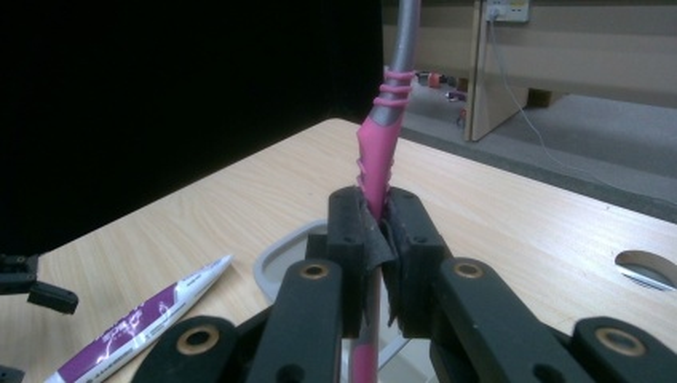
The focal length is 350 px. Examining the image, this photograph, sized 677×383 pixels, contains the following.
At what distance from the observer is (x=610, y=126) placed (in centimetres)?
168.4

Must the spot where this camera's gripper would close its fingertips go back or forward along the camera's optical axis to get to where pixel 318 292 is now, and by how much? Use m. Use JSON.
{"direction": "back", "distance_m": 0.049}

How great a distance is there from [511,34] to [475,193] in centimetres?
119.7

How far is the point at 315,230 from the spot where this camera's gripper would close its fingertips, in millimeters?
152

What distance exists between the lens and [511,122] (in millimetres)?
1832

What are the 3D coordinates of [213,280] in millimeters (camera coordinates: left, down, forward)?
(132, 94, 366)

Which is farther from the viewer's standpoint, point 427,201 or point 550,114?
point 550,114

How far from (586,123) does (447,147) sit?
2.472 feet

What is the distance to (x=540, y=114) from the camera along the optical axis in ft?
6.141

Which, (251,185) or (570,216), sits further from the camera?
(251,185)

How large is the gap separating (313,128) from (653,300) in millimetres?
537

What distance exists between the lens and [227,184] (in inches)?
21.57

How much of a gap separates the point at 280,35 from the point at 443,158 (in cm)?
68.3

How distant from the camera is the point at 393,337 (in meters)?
0.289

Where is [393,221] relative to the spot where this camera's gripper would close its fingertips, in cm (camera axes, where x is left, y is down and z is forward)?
(-0.6, 0.1, -2.2)

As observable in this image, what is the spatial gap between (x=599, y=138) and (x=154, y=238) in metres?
1.903

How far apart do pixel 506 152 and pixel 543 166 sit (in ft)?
0.552

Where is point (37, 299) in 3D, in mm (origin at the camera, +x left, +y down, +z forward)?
(279, 100, 320)

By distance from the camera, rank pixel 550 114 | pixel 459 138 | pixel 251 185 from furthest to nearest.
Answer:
pixel 550 114
pixel 459 138
pixel 251 185

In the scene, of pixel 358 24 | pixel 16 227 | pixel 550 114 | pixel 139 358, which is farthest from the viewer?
pixel 550 114

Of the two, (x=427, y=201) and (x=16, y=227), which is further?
(x=16, y=227)

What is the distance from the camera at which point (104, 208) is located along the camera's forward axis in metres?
0.807

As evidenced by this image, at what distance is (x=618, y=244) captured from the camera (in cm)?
34.8

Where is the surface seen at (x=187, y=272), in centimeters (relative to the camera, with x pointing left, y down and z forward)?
(17.5, 9.4, 40.3)

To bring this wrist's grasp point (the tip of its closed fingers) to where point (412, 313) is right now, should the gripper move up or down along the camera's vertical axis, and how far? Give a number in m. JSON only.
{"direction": "down", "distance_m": 0.021}

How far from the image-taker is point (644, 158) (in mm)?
1448

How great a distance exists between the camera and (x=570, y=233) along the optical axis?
0.368m
